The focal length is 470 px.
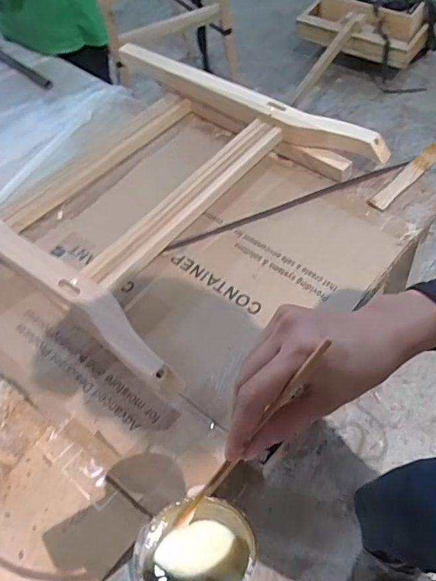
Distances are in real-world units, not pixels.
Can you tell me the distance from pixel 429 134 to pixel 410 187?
138.9cm

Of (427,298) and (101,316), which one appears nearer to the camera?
(427,298)

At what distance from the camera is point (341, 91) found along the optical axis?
221.1cm

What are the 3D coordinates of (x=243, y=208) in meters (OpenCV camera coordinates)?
(0.052, -0.145, 0.864)

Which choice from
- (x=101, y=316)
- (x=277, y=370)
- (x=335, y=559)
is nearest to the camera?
(x=277, y=370)

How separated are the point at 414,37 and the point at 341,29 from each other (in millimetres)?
330

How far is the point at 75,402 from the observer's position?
0.666m

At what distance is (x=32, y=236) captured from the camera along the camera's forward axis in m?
0.889

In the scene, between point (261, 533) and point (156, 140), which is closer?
point (156, 140)

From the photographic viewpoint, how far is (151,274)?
0.787 m

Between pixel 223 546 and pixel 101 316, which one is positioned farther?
pixel 101 316

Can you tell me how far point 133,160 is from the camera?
38.90 inches

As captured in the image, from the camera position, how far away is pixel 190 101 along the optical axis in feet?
3.296

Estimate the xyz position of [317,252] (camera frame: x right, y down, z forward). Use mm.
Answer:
(164, -59, 744)

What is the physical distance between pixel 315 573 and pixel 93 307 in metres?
0.963

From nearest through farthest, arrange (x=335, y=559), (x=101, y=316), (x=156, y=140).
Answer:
(x=101, y=316) → (x=156, y=140) → (x=335, y=559)

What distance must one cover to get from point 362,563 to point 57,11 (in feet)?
5.279

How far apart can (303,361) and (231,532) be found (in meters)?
0.166

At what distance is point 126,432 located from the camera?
0.627m

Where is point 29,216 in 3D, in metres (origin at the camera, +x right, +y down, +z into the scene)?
(-0.321, -0.123, 0.886)

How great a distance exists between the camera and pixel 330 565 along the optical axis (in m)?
1.156

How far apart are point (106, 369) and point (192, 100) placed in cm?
59.6

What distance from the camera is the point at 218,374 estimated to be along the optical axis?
2.168 feet
